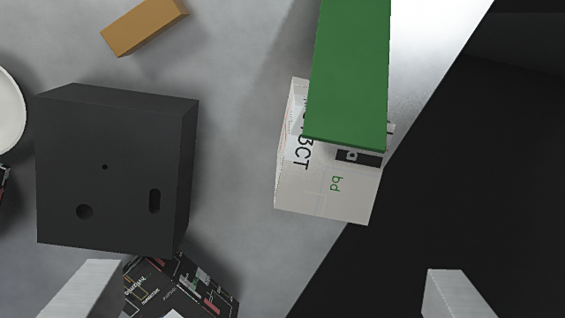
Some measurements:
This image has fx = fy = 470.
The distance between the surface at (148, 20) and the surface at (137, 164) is 12.6 cm.
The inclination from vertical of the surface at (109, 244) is 90°.
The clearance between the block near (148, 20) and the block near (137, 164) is 3.5 cm.
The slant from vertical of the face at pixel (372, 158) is 90°.
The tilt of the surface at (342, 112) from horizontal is 47°.
